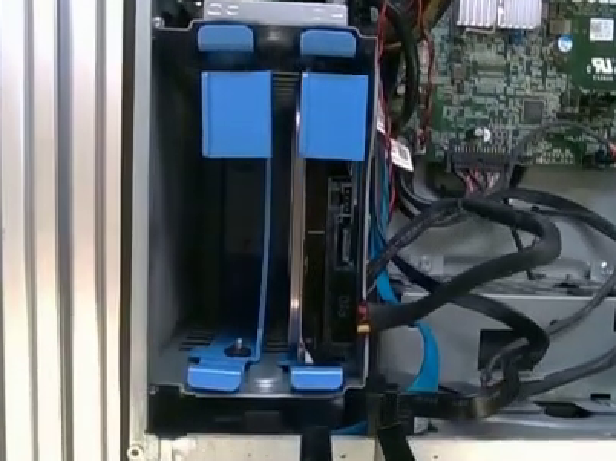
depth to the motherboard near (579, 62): 33.2 cm
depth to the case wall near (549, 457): 18.3 cm
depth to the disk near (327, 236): 19.5 cm
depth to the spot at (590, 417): 23.5 cm
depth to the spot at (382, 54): 28.0 cm
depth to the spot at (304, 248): 19.7 cm
